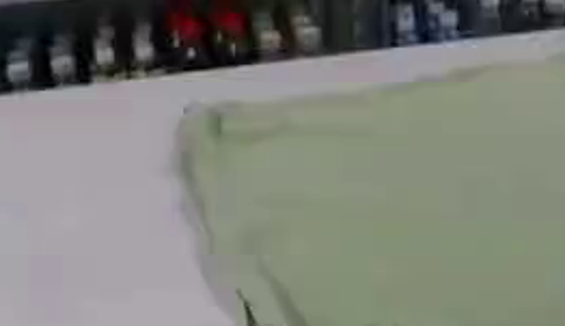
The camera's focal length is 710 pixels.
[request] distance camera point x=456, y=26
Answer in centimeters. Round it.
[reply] Looks like 133 centimeters.
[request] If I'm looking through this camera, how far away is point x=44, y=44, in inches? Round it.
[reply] It's about 53 inches away.
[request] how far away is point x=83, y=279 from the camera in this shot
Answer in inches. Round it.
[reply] The depth is 13 inches.
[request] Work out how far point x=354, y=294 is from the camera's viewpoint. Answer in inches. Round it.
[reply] About 12 inches.
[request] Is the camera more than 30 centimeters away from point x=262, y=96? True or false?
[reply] True.
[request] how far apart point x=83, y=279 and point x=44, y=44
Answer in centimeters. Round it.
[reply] approx 111 centimeters
